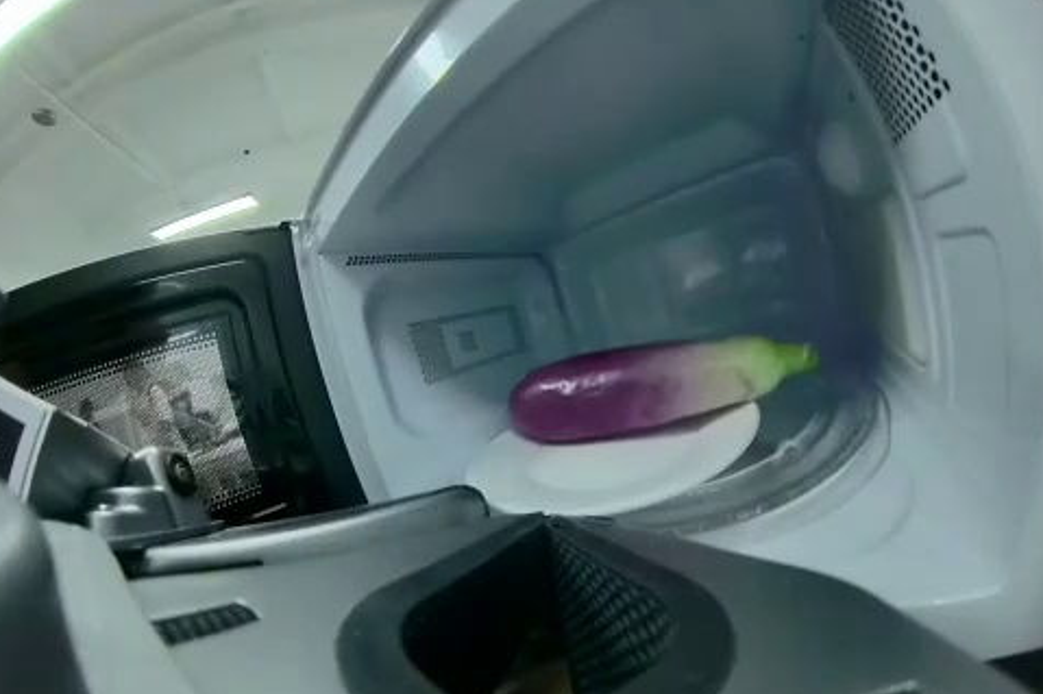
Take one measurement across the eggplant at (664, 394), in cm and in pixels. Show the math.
True size ≈ 4.0 cm
Edges: (656, 344), (670, 423)
Apparent size = √((670 - 656)² + (423 - 344)²) = 80 px
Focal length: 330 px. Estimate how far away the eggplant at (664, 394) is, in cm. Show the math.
Distance = focal length × true size / apparent size = 330 × 4.0 / 80 = 16.5 cm
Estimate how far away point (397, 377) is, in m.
0.236
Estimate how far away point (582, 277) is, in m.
0.368
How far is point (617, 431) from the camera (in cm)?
16.2
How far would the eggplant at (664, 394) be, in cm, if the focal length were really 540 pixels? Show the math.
Distance = focal length × true size / apparent size = 540 × 4.0 / 80 = 27.0 cm
